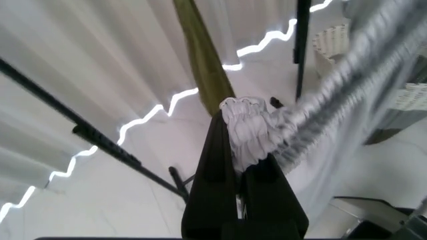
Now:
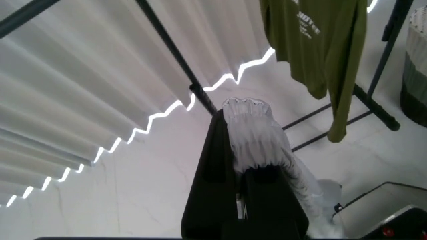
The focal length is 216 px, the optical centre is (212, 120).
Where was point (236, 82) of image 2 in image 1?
[168, 114]
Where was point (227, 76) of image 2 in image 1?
[159, 107]
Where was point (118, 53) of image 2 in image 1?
[11, 90]
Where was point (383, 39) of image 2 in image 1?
[294, 62]
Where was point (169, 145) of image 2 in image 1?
[95, 193]
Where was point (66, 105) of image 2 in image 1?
out of view
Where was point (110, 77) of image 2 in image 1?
[4, 119]
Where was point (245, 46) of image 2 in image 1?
[174, 75]
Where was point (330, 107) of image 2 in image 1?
hidden
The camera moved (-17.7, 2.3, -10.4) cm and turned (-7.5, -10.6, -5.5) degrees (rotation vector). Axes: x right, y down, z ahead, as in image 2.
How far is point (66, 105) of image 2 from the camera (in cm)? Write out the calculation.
In image 1: out of view, so can't triangulate
Estimated depth: about 129.1 cm
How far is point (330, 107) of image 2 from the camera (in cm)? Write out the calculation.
In image 1: hidden, so can't triangulate
Estimated depth: about 123.4 cm
